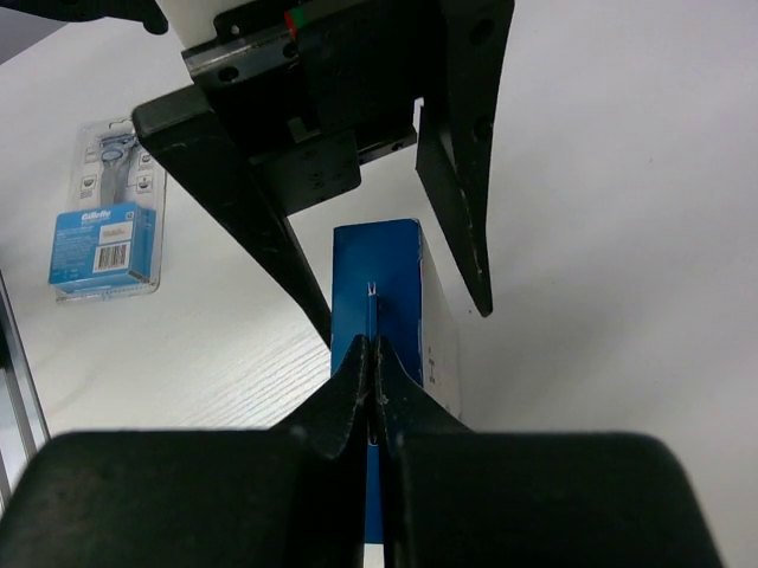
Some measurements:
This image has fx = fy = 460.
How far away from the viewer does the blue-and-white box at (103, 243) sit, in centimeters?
40.1 cm
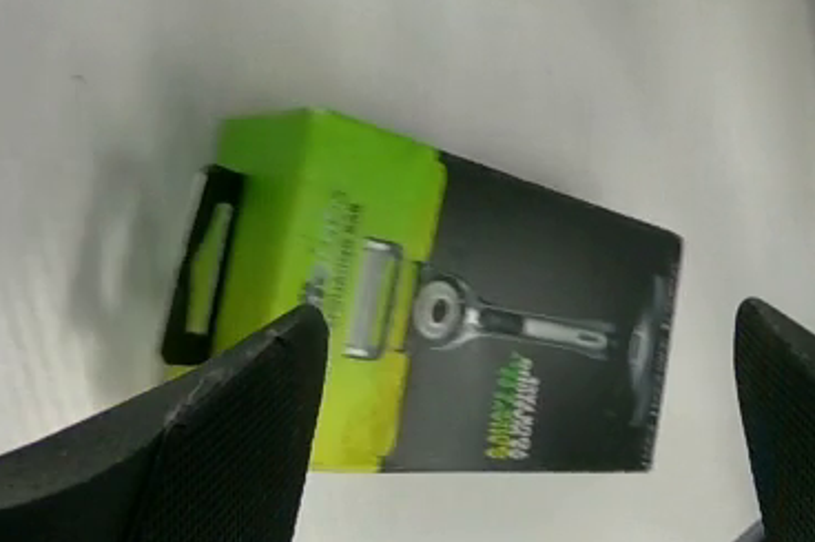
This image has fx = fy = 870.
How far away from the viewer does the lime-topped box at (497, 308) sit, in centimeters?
28.2 cm
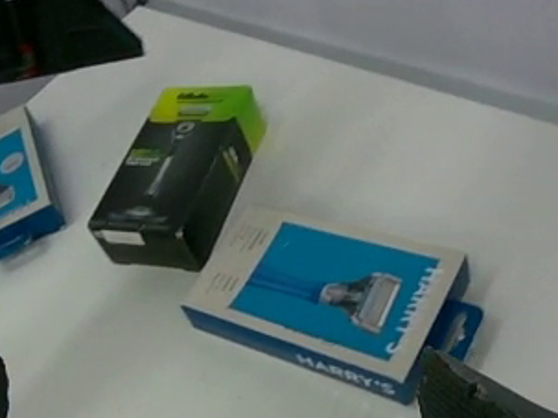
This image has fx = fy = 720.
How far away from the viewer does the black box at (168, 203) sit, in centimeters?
61.3 cm
